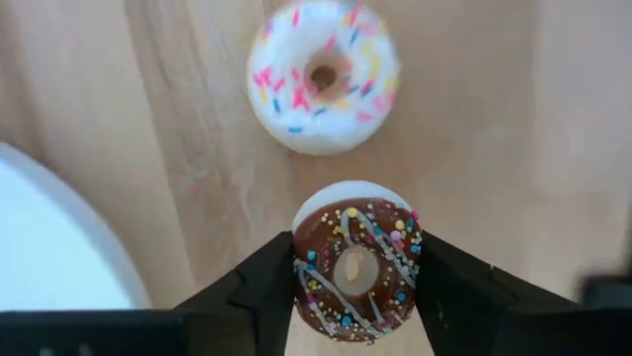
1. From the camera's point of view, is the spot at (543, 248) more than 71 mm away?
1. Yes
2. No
1
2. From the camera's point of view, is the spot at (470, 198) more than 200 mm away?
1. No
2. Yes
1
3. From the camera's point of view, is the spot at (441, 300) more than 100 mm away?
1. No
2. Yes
1
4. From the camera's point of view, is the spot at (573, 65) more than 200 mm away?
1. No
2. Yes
1
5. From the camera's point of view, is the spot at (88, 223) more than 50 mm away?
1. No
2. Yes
2
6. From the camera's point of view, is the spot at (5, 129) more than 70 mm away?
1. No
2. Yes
2
